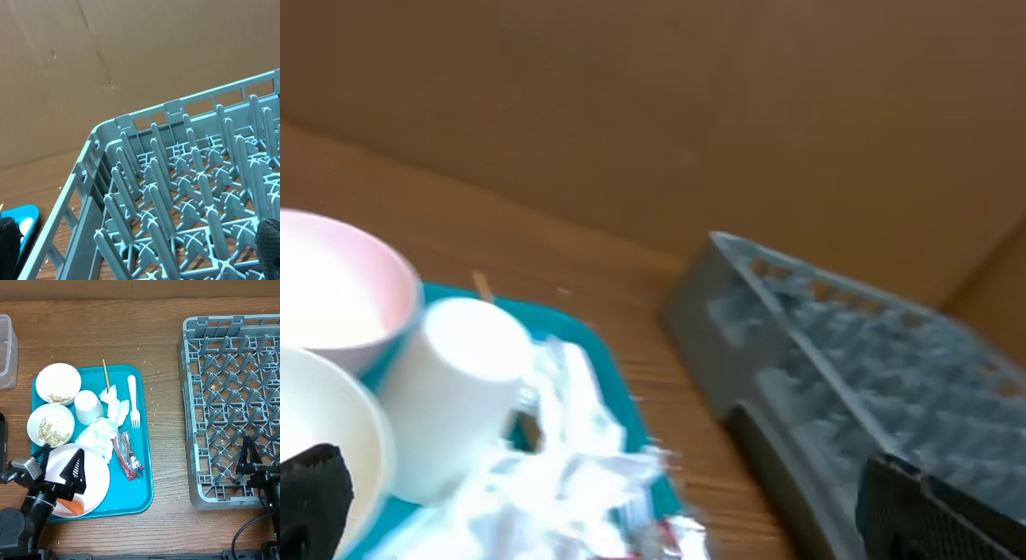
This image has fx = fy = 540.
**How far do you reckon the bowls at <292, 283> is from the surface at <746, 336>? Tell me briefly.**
roughly 34.4 cm

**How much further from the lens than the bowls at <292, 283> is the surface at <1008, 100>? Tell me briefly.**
Something like 48.4 cm.

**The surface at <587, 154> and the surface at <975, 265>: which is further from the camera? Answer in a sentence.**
The more distant is the surface at <975, 265>.

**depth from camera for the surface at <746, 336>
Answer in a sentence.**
It's 47.1 cm away.

